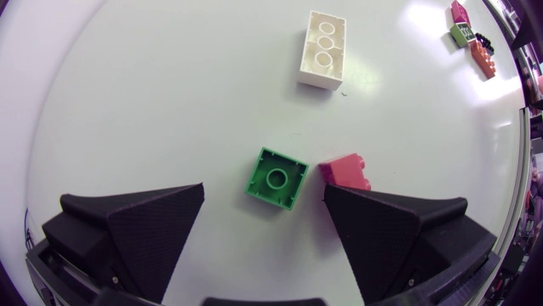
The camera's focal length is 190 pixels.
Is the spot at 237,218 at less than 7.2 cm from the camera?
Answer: no
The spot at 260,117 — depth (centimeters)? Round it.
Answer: 15 cm
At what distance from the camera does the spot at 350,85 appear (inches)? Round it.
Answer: 6 in
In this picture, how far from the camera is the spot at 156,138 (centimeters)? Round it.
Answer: 15 cm
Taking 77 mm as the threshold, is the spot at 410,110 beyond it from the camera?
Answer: yes
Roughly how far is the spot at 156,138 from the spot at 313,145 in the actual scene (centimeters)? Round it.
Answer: 13 cm
